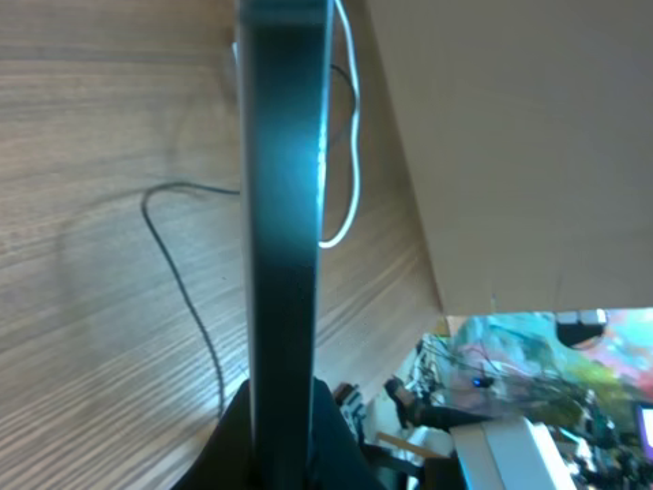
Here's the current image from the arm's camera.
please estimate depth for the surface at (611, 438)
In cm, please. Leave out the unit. 196.0
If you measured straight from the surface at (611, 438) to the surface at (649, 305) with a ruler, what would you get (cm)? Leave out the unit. 152.5
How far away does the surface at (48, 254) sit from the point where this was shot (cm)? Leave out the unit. 36.3
